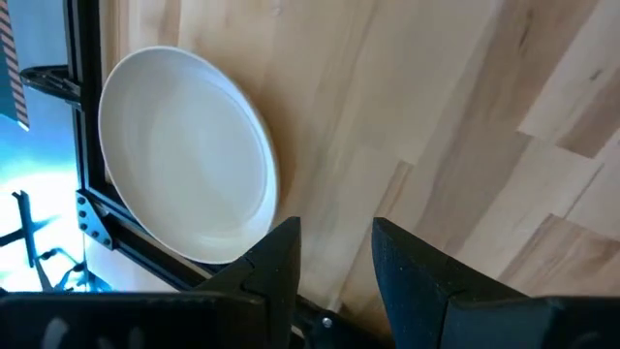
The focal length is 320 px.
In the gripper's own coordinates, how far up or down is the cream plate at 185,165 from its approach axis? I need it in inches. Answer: 1.6 down
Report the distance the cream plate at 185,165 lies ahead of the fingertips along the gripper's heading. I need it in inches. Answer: 8.0
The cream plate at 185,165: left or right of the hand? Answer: left
